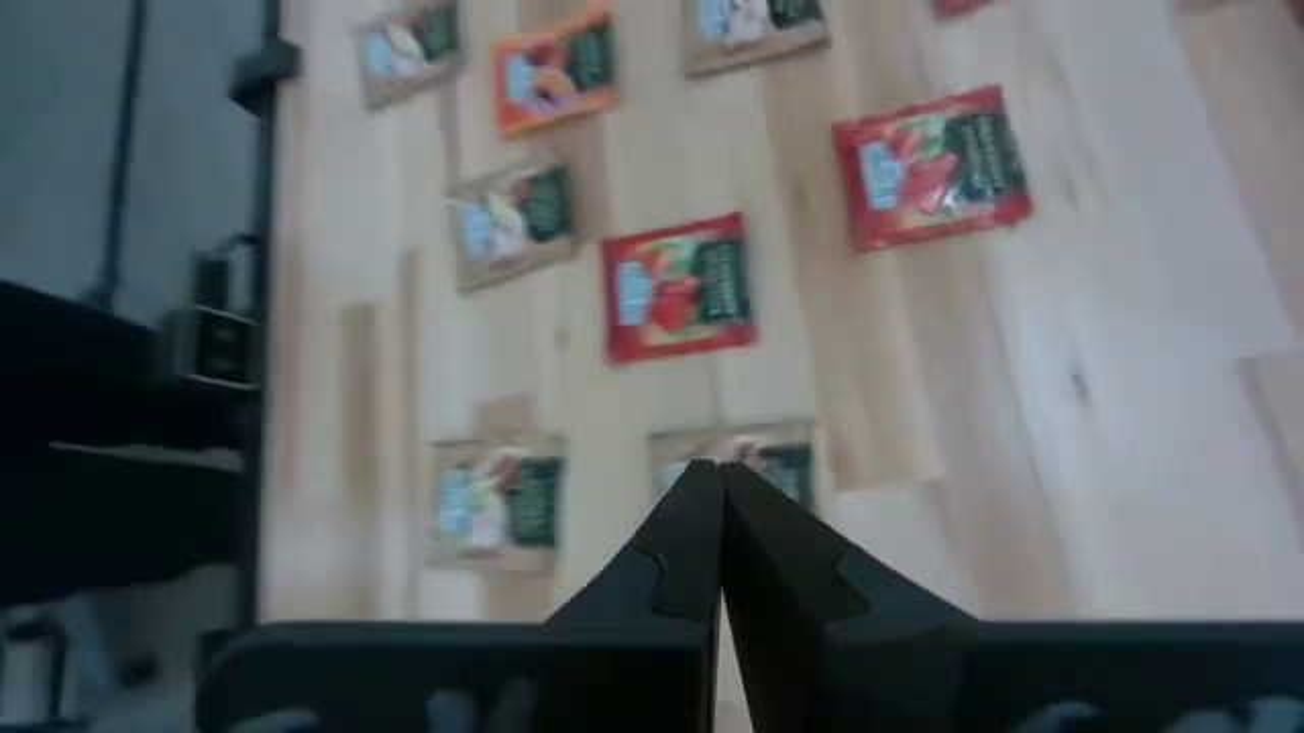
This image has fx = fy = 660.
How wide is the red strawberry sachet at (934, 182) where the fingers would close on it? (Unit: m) 0.074 meters
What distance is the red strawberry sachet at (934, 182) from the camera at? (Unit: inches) 11.6 inches
